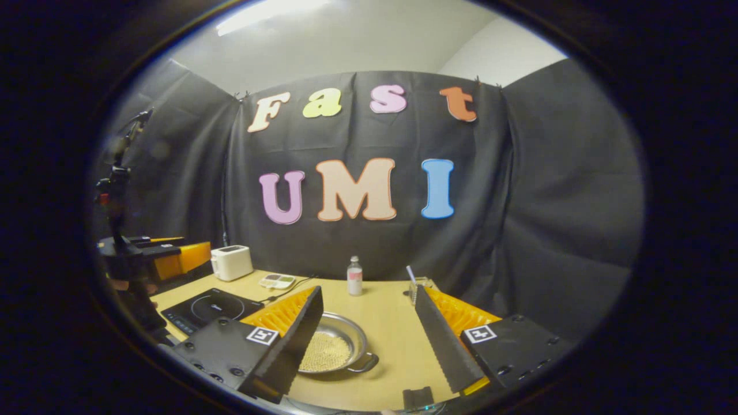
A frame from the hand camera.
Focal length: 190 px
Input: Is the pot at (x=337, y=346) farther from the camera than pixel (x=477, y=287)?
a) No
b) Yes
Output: a
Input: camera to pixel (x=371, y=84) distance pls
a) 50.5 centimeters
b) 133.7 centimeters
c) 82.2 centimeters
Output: c
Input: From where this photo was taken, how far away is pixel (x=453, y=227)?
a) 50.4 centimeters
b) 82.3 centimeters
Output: b
